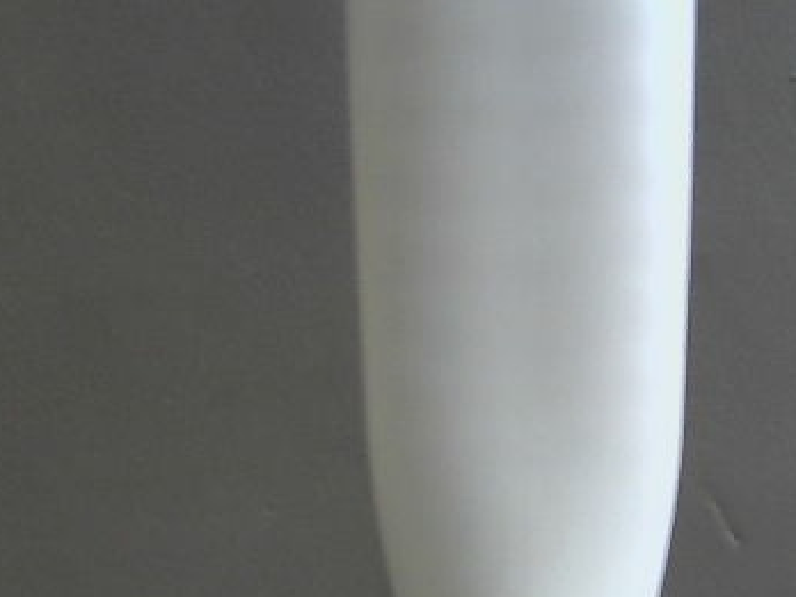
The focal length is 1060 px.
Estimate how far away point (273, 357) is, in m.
0.28
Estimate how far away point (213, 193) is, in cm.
27.4
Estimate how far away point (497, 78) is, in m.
0.11
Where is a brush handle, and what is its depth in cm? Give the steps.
Location: (518, 3)
Edge pixels: (369, 420), (680, 420)
Size in the image = 680 - 369 = 311 px
True size ~ 3.5 cm
Depth = focal length * true size / size in the image = 1060 * 3.5 / 311 = 11.9 cm
